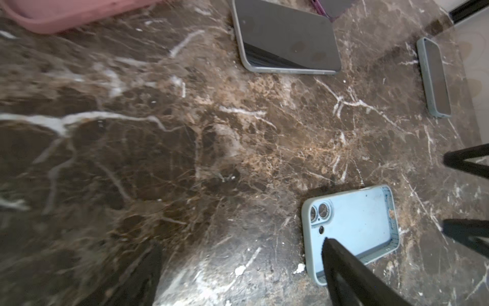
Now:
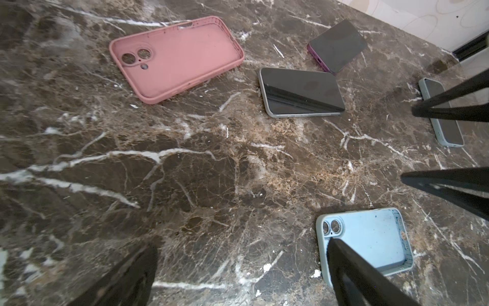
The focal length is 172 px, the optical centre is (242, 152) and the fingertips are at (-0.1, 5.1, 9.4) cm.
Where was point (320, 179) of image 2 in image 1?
[308, 154]
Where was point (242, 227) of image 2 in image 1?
[206, 223]
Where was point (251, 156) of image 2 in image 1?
[220, 126]
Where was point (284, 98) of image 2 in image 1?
[266, 46]
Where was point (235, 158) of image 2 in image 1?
[195, 128]
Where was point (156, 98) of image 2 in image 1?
[48, 21]
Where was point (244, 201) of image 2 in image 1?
[209, 188]
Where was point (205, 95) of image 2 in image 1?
[147, 29]
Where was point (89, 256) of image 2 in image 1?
out of view
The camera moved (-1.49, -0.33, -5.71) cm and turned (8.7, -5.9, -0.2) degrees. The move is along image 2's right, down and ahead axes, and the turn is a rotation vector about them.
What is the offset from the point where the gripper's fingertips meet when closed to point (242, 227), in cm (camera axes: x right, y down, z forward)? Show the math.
Same point in image 1: (206, 223)
Lens distortion: small
Without the rotation = (206, 223) rotated by (-8.7, 5.9, 0.2) degrees = (222, 254)
Disparity in y = 254 - 227 = 27 px
Pixels from centre = 254 - 152 = 102 px
Depth = (focal length · move down - pixels from centre · move ahead) / disparity = (172 · (-0.33) - 102 · (-5.71)) / 27 = (-56.76 - (-582.42)) / 27 = 525.66 / 27 = 19.5 cm
Right of the camera ≈ 0.0 cm
Down from the camera ≈ 7.9 cm
From the fingertips = (right, down, depth) - fingertips = (0.0, 7.9, 19.5) - (-0.1, 5.1, 9.4) = (0.1, 2.8, 10.1) cm
If I closed now, would that point be between the fingertips? no
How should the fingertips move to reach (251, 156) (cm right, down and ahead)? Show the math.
Same point in image 1: (220, 126)
Lens distortion: small
Without the rotation = (220, 126) rotated by (-8.7, 5.9, 0.2) degrees = (238, 152)
Disparity in x = 238 - 251 = -13 px
Pixels from centre = 238 - 242 = -4 px
Depth = (focal length · move right - pixels from centre · move ahead) / disparity = (172 · (-1.49) - (-4) · (-5.71)) / (-13) = (-256.28 - 22.84) / (-13) = -279.12 / (-13) = 21.5 cm
Right of the camera = (x - centre x) · depth / focal length = (251 - 242) · 21.5 / 172 = 1.1 cm
Down from the camera = (y - centre y) · depth / focal length = (156 - 152) · 21.5 / 172 = 0.5 cm
From the fingertips = (right, down, depth) - fingertips = (1.1, 0.5, 21.5) - (-0.1, 5.1, 9.4) = (1.2, -4.6, 12.1) cm
If I closed now, would that point be between the fingertips? no
